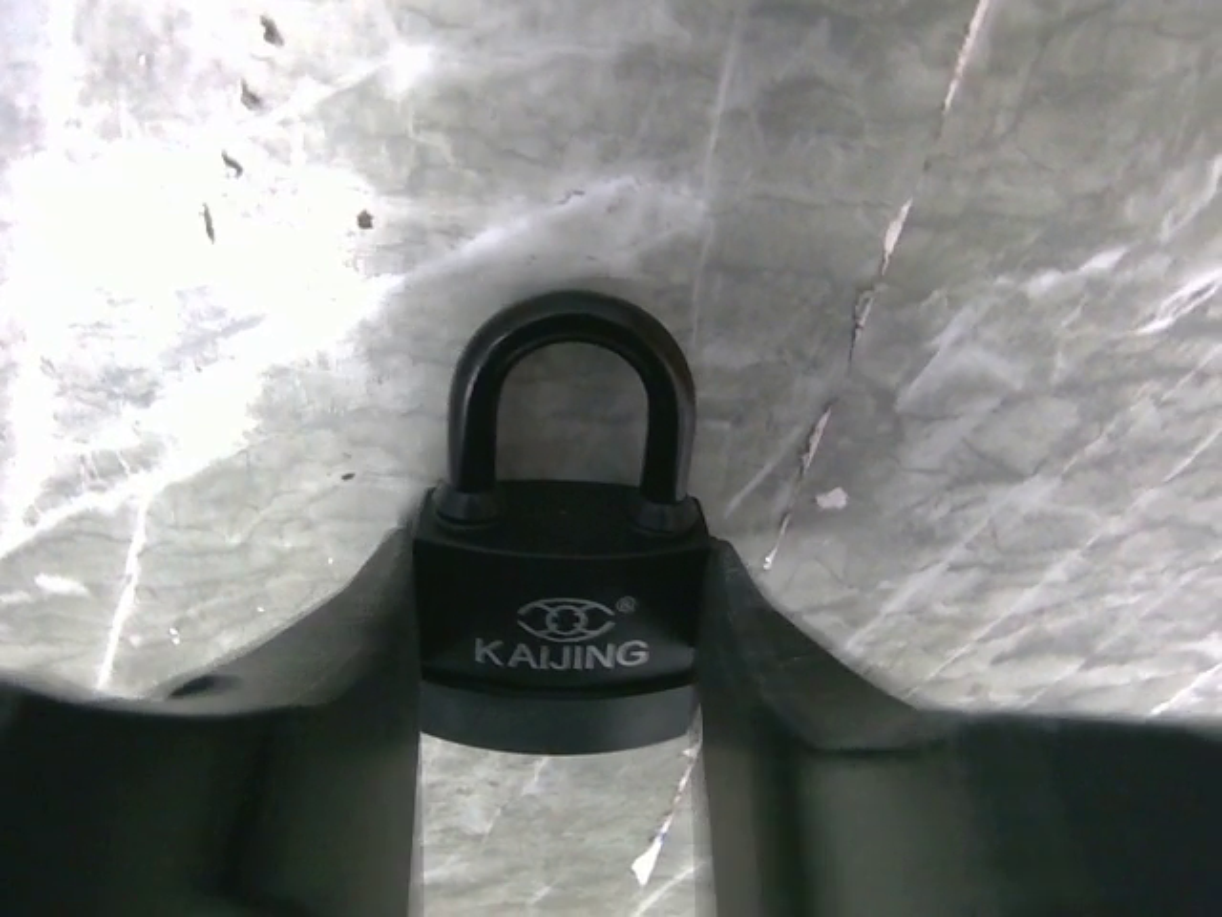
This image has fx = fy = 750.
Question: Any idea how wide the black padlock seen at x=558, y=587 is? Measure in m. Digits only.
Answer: 0.051

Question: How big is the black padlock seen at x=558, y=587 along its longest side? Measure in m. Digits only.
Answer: 0.079

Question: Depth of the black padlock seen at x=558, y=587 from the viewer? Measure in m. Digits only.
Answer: 0.123

